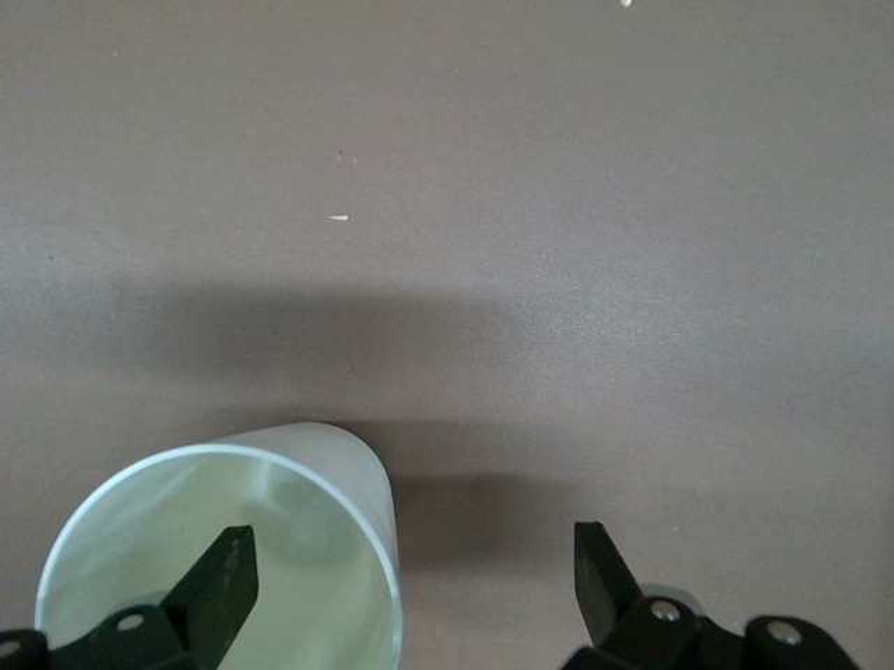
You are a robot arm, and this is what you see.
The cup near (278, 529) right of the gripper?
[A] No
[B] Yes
A

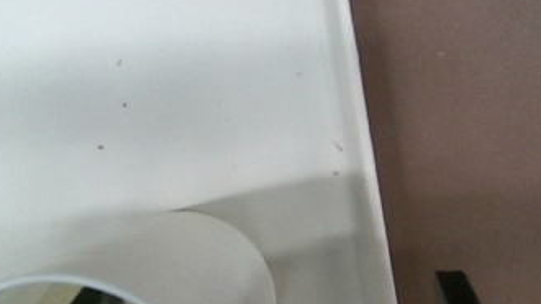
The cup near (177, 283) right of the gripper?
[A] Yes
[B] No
B

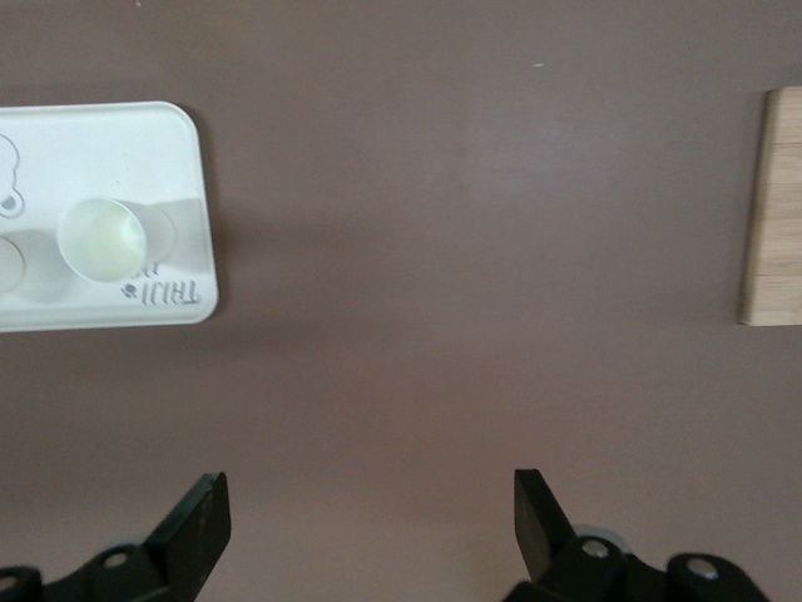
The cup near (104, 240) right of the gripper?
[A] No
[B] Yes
A

